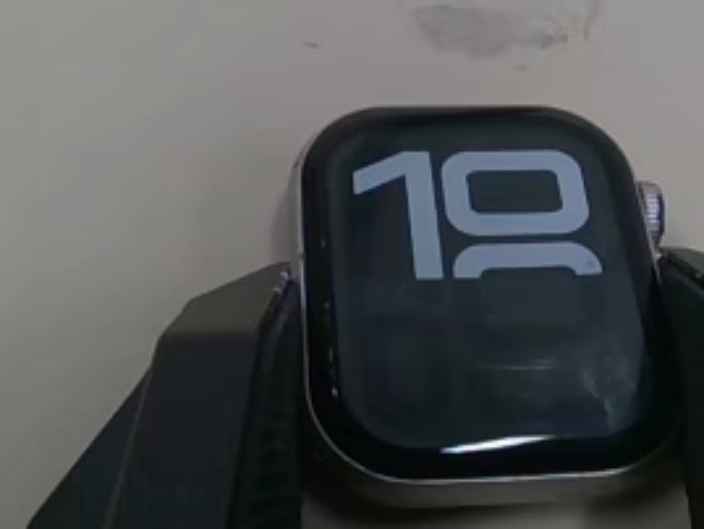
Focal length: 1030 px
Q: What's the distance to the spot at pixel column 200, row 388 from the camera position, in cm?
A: 7.5 cm or so.
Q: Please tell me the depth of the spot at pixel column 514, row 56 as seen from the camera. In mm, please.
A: The spot at pixel column 514, row 56 sits about 122 mm away.
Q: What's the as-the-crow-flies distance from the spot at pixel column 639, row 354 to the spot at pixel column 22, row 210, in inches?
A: My estimate is 2.5 in.
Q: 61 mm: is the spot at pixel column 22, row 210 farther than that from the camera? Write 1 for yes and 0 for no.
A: 1
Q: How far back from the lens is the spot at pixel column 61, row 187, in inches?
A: 4.3 in.
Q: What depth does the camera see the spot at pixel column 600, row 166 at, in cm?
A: It's 10.0 cm away.
